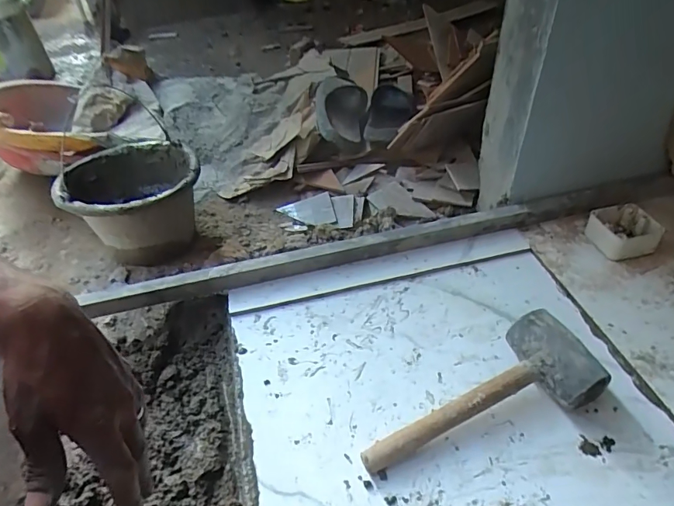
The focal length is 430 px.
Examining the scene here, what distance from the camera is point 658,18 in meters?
0.628

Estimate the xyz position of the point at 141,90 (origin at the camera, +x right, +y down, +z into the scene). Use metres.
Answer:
(-0.603, -0.501, 1.340)

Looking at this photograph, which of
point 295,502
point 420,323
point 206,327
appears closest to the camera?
point 295,502

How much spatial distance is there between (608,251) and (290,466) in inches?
22.65

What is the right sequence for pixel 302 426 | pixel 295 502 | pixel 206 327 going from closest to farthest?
pixel 295 502
pixel 302 426
pixel 206 327

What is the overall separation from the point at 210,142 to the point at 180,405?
0.747 metres

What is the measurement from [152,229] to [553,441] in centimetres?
69.5

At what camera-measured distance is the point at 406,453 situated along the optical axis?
0.488 meters

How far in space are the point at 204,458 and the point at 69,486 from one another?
16.2cm

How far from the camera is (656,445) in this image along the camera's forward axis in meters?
0.490

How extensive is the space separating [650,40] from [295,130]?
2.257ft

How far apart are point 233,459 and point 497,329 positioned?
1.306 ft

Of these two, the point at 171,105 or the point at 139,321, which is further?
the point at 171,105

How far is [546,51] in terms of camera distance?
59.4 cm

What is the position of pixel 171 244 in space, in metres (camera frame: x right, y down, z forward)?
(-0.312, -0.015, 0.820)

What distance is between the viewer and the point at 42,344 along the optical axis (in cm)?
27.1

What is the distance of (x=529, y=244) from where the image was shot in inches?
28.95

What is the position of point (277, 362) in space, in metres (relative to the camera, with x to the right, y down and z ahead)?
(-0.083, 0.153, 0.606)

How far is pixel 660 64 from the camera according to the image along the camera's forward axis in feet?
2.237

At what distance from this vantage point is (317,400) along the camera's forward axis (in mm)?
558

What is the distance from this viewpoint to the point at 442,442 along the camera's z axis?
508 mm

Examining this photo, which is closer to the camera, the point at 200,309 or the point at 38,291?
the point at 38,291

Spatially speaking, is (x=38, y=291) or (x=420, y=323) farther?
(x=420, y=323)
